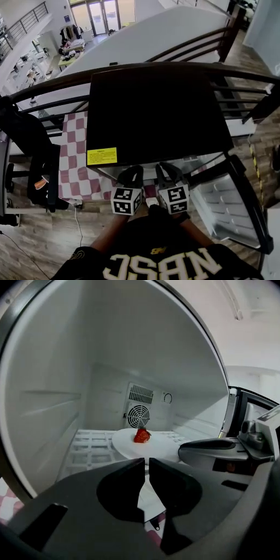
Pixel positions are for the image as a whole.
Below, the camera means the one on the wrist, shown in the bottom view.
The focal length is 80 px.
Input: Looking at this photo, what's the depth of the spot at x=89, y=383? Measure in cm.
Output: 18
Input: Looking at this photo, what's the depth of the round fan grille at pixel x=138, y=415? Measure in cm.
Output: 26
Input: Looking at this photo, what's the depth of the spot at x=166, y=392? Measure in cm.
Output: 30
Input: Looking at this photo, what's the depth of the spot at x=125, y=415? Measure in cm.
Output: 25
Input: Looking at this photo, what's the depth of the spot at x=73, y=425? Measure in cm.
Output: 13
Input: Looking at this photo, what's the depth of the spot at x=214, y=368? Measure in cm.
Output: 10
